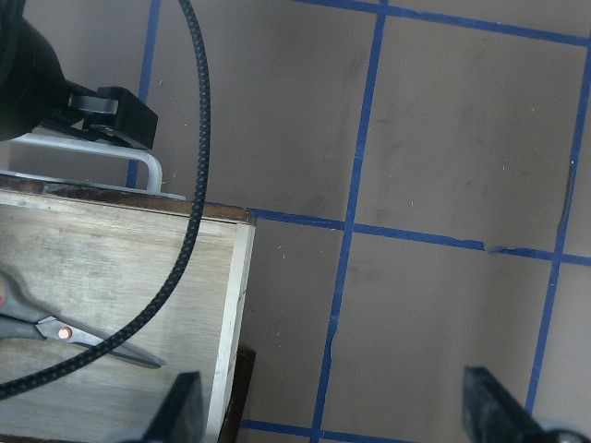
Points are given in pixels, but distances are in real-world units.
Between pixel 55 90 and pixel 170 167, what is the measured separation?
22.5 cm

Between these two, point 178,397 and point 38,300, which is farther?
point 38,300

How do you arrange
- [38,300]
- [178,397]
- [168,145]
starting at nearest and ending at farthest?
[178,397] → [38,300] → [168,145]

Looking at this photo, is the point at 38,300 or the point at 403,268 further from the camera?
the point at 403,268

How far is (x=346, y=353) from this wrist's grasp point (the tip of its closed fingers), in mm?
335

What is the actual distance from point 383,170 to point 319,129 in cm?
8.2

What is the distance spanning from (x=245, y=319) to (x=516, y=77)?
0.40 meters

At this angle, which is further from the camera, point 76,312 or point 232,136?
point 232,136

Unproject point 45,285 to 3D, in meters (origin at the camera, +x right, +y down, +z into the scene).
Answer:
(-0.199, 0.050, 0.340)

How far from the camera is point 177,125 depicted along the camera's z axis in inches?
18.23

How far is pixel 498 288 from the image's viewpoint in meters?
0.48

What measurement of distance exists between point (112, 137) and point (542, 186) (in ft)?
1.43

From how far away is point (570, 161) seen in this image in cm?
47.1

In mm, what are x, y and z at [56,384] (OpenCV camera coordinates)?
(-194, 130, 345)

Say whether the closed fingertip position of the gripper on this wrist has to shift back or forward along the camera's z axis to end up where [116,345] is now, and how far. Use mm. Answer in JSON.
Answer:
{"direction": "forward", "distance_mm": 70}

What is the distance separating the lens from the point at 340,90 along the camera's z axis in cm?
46.3

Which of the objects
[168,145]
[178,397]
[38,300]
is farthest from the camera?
[168,145]

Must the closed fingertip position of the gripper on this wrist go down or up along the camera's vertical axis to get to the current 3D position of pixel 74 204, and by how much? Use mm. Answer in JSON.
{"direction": "up", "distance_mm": 70}

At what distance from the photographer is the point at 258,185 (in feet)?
1.53

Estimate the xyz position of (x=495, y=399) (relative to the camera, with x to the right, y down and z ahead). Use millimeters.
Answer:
(57, 50, 122)

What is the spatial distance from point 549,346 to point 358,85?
0.36 m

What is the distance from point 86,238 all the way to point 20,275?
0.06 m

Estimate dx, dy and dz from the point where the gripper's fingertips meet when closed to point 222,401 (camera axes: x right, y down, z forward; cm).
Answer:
(-6.6, 7.1, 15.0)

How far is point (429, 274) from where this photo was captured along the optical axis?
0.48 m

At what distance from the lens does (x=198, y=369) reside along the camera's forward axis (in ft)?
1.14

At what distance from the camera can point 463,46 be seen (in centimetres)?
46.2

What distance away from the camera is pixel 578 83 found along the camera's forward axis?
46.6 cm
